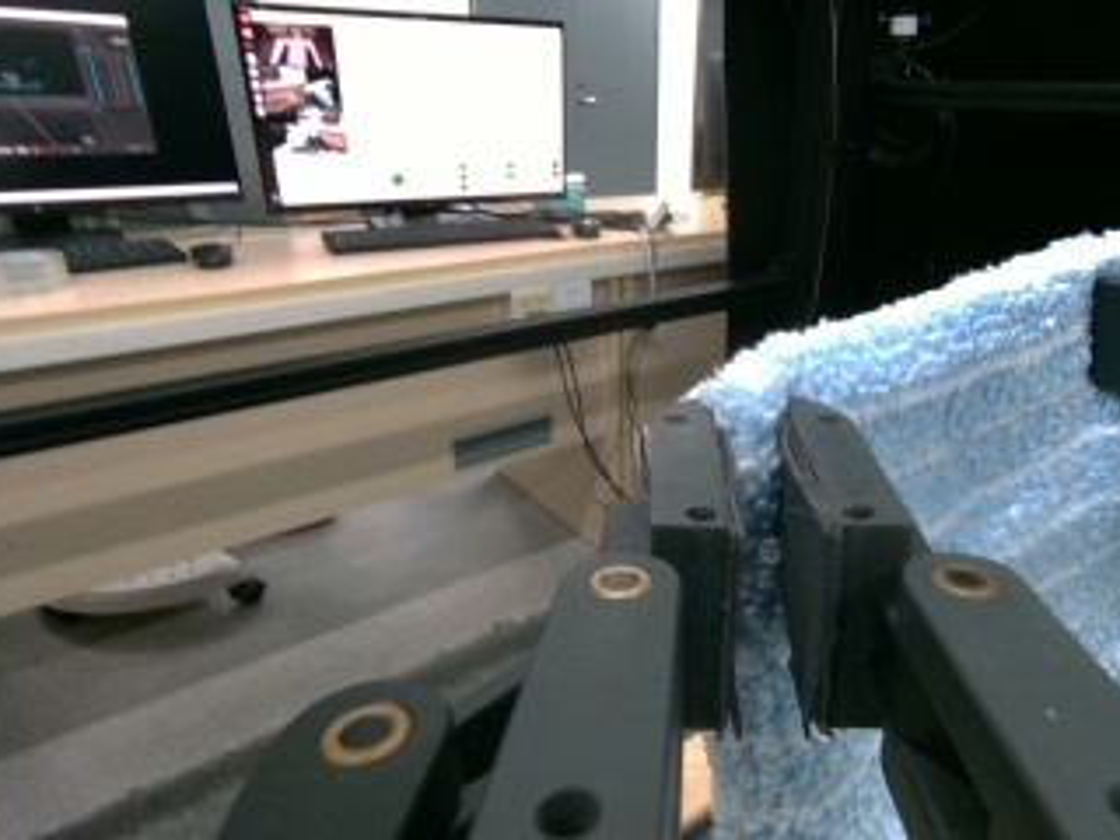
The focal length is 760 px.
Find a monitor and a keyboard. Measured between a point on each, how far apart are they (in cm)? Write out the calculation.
Monitor: pixel (404, 103), depth ≈ 147.4 cm
Keyboard: pixel (432, 236), depth ≈ 143.9 cm
Gap in the image plane ≈ 27.7 cm
Depth gap = 147.4 − 143.9 = 3.5 cm
Distance = √(gap in the image plane² + depth gap²) = √(27.7² + 3.5²) = 27.9 cm
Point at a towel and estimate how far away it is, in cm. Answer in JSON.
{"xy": [1048, 470], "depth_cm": 16.7}
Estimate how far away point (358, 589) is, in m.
1.651
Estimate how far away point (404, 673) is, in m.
1.416
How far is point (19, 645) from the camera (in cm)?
146.4
